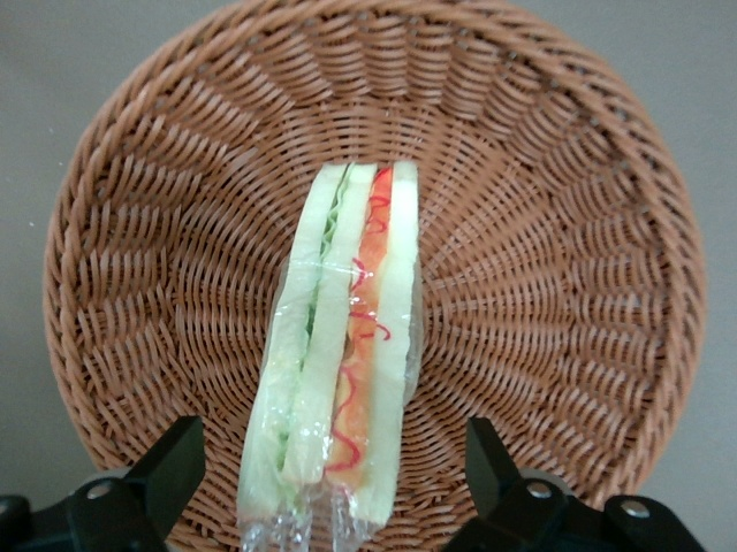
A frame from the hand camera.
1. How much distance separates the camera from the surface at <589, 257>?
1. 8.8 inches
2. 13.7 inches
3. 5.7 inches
1
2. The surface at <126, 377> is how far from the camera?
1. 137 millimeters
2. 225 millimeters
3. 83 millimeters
2
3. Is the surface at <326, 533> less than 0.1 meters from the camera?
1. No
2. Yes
1
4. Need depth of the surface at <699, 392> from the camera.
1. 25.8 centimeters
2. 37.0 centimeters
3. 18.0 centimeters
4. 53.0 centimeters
1
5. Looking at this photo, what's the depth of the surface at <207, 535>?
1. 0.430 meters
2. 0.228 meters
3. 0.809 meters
2
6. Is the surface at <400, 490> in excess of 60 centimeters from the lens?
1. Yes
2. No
2
